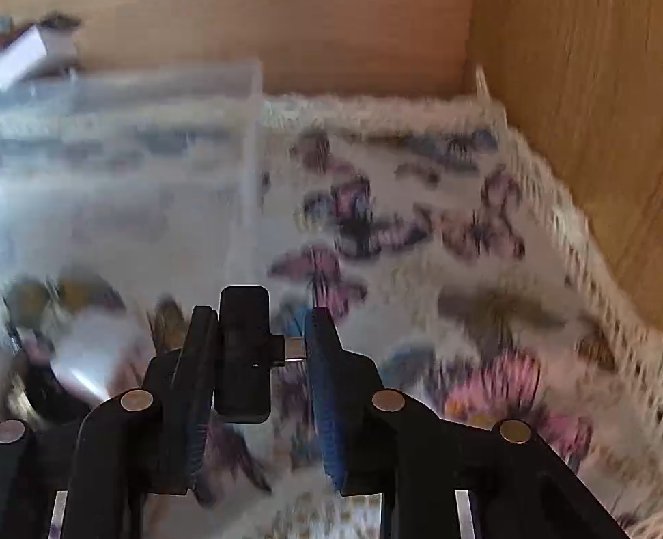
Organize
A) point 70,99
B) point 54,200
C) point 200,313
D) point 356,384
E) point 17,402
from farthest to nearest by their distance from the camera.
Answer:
1. point 70,99
2. point 54,200
3. point 17,402
4. point 200,313
5. point 356,384

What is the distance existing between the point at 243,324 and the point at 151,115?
0.997ft

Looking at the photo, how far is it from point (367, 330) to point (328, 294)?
0.100 feet

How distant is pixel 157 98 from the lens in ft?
1.067

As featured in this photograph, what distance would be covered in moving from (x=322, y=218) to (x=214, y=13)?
259 millimetres

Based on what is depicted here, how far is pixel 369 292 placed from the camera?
22.2 centimetres

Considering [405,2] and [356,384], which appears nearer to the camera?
[356,384]

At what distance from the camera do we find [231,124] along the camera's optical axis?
0.348 m

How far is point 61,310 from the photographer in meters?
0.188

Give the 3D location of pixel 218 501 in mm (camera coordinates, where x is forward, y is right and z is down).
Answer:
(137, -38, 88)

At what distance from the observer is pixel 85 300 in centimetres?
19.6

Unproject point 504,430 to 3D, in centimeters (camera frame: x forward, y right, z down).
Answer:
(7.3, 3.4, 3.1)

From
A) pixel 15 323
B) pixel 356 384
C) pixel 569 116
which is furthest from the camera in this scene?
pixel 569 116

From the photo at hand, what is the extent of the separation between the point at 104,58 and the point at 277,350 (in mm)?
417

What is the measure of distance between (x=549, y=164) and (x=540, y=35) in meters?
0.095

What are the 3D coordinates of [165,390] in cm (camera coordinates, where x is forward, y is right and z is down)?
(8.0, -3.3, 2.6)

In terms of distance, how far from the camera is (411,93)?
422 millimetres

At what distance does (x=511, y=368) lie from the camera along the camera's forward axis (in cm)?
17.3

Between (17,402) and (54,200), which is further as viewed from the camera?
(54,200)

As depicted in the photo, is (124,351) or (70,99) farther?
(70,99)

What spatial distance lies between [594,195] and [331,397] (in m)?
0.220

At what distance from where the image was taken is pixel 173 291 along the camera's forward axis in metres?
0.210

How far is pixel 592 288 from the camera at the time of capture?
21.6 centimetres
